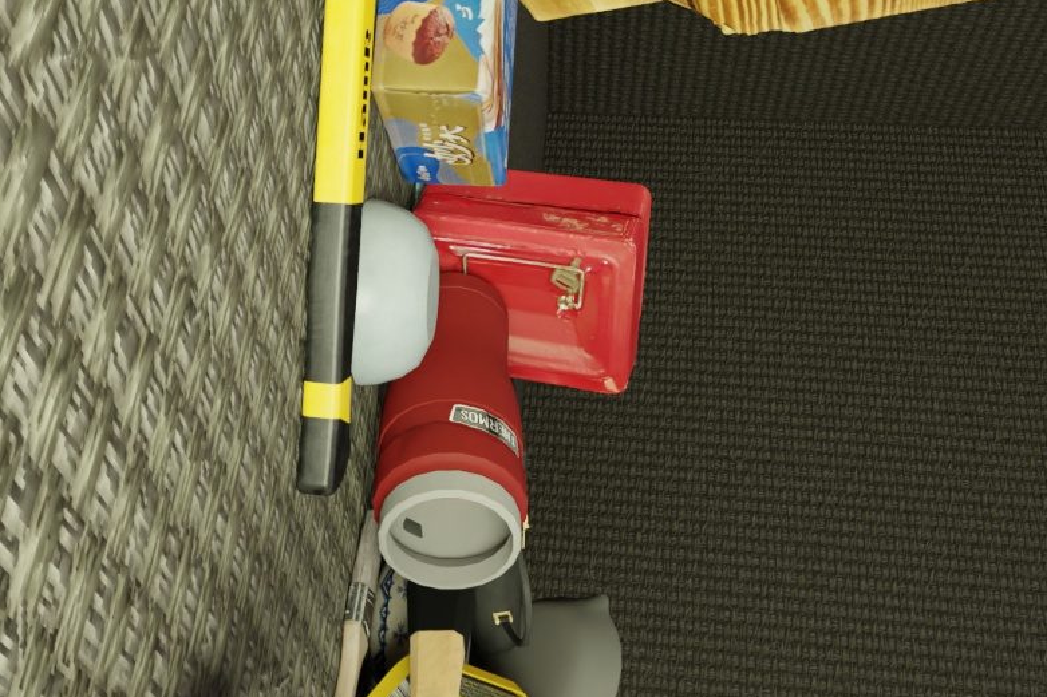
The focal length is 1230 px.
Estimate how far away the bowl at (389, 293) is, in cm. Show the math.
Opposite edges: (389, 202), (376, 385)
Real size across the line of sight: about 10.3 cm
Size in the image = sqrt((389 - 376)^2 + (385 - 202)^2) = 183 px
Distance = focal length * real size / size in the image = 1230 * 10.3 / 183 = 69.2 cm
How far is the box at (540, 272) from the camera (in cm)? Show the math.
Opposite edges: (415, 209), (651, 209)
Real size across the line of sight: about 16.2 cm
Size in the image = 651 - 415 = 236 px
Distance = focal length * real size / size in the image = 1230 * 16.2 / 236 = 84.4 cm
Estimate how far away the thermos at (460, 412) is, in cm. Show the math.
Opposite edges: (472, 275), (442, 590)
Real size across the line of sight: about 19.0 cm
Size in the image = sqrt((472 - 442)^2 + (590 - 275)^2) = 316 px
Distance = focal length * real size / size in the image = 1230 * 19.0 / 316 = 74.0 cm
